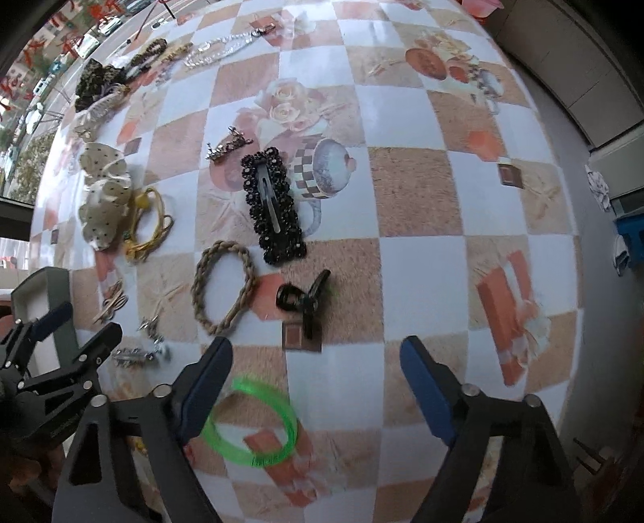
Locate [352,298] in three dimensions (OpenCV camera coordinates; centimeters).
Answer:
(2.3, 1.5, 15.3)

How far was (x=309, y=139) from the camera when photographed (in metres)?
0.159

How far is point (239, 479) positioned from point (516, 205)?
32.4cm

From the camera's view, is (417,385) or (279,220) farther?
(279,220)

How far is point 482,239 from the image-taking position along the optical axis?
0.145 m

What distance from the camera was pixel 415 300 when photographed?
5.86 inches

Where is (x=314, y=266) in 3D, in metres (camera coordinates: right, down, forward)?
(-0.001, -0.005, 0.156)

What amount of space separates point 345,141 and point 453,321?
0.478 ft

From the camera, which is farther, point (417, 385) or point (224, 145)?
point (224, 145)

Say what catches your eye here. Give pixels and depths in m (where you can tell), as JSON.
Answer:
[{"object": "green bangle", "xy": [254, 423]}, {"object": "black beaded barrette", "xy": [274, 209], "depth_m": 0.153}, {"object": "braided bracelet", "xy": [223, 288]}]

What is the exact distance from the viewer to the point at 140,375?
16.5cm

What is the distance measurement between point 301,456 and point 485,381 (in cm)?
15.0

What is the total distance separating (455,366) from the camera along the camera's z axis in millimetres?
144

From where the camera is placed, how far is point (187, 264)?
164mm

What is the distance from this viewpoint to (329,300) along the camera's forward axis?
0.505ft

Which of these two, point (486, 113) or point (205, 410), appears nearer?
point (205, 410)

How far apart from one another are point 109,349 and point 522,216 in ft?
1.085

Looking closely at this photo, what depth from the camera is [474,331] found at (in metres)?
0.144
